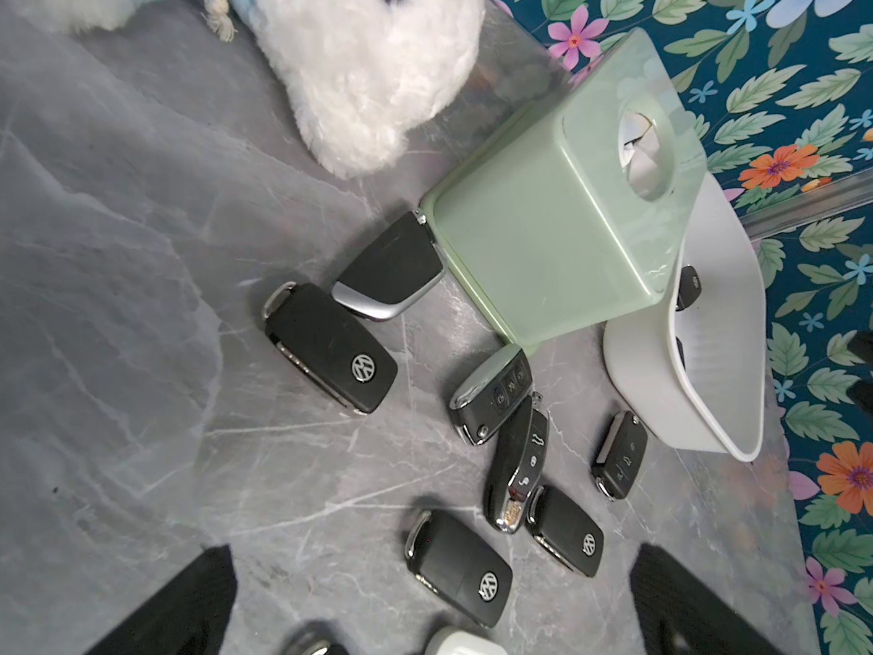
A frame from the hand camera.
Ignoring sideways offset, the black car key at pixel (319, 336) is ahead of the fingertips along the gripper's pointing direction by 10.6cm.
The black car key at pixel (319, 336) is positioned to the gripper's left.
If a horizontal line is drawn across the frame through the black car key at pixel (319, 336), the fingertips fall below it.
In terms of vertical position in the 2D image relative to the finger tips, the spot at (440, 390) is further up.
